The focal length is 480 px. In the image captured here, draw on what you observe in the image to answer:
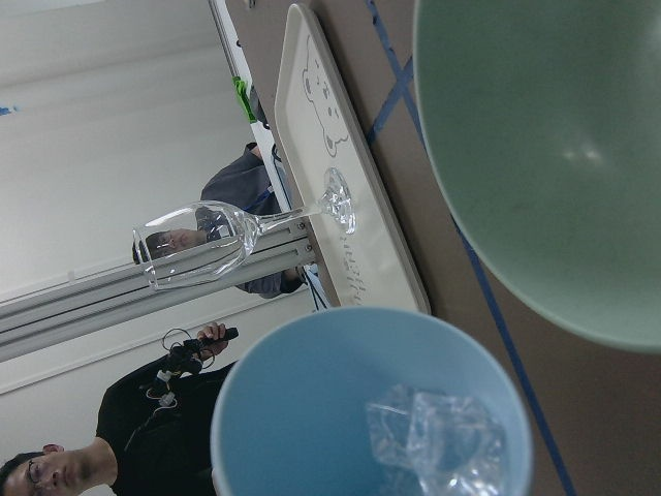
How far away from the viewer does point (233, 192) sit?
163.4 centimetres

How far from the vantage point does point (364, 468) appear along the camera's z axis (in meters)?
0.198

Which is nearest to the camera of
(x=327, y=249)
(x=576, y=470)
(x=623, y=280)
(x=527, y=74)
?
(x=623, y=280)

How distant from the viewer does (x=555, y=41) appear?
168 mm

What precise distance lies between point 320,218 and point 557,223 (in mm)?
418

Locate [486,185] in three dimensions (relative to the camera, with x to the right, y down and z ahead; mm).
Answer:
(58, -24, 179)

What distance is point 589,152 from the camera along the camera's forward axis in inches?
6.70

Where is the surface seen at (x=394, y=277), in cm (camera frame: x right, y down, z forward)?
(5.4, 2.3, 41.0)

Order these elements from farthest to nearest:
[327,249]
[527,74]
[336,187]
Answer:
[327,249]
[336,187]
[527,74]

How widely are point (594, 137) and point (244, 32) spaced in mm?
622

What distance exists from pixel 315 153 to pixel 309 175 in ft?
0.180

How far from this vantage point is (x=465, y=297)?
12.24 inches

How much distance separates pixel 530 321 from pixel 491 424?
0.102 m

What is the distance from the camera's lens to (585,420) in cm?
23.6

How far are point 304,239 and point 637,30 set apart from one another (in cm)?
52.7

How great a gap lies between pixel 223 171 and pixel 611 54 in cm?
162.4

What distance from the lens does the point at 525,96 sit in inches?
6.98

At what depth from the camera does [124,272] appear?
0.604 meters

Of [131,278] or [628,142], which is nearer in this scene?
[628,142]

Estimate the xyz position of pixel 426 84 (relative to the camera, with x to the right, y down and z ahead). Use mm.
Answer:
(35, -61, 177)

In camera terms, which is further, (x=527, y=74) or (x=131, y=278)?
(x=131, y=278)

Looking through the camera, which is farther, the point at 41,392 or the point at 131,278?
the point at 41,392

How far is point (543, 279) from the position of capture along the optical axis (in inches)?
6.11
